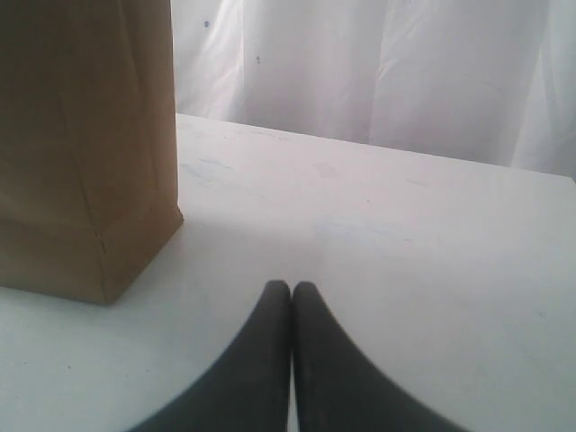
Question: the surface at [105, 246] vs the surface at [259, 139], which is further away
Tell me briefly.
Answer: That's the surface at [259, 139].

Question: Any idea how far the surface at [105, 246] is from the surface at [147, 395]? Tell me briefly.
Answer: Looks like 12.3 cm.

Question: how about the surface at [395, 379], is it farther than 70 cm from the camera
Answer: No.

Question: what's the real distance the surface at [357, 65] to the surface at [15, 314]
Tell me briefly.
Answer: I get 60.0 cm.

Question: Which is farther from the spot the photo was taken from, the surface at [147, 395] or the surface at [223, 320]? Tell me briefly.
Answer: That would be the surface at [223, 320].

